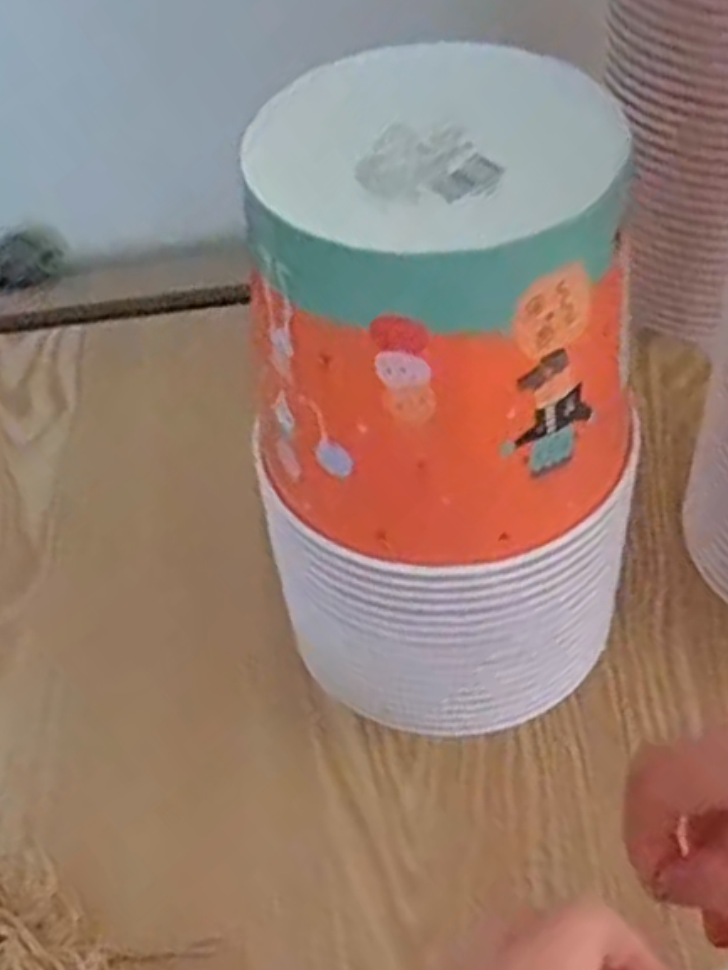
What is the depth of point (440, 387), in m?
0.38
